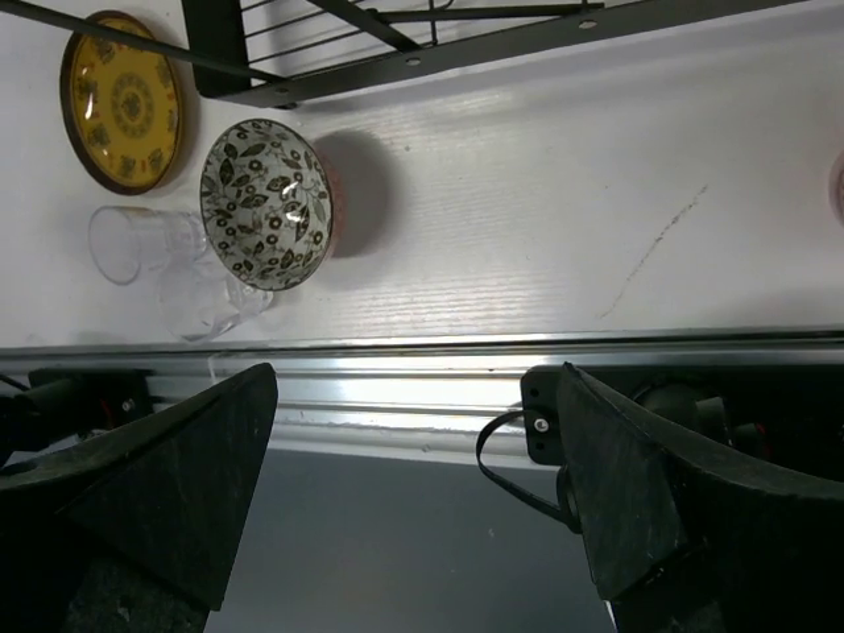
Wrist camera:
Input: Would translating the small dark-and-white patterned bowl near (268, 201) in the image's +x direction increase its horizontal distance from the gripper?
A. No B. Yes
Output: A
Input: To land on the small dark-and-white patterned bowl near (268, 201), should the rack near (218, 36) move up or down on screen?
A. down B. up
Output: A
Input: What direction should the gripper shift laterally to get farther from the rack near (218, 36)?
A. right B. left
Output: A
